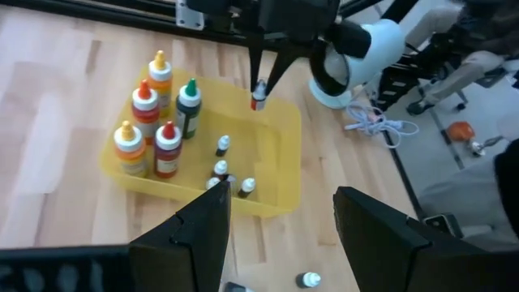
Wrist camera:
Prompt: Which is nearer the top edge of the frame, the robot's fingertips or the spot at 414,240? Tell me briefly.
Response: The robot's fingertips are closer to the top edge than the spot at 414,240.

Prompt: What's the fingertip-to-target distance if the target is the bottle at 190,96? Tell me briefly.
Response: roughly 26.9 centimetres

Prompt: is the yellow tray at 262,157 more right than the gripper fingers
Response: no

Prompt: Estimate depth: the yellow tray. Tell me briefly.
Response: 45.0 centimetres, roughly.

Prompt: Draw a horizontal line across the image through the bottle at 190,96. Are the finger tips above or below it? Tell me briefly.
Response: In the image, the finger tips are below the bottle at 190,96.

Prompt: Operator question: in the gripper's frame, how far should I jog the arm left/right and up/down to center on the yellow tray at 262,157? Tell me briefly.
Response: Move 1.1 centimetres to the left and 11.3 centimetres down.

